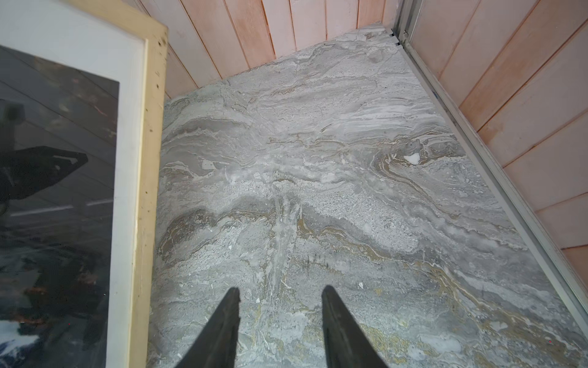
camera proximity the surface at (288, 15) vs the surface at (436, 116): surface at (436, 116)
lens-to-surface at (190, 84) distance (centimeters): 49.6
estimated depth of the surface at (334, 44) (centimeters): 45.0
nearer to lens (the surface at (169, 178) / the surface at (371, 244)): surface at (371, 244)
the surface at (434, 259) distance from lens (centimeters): 26.1
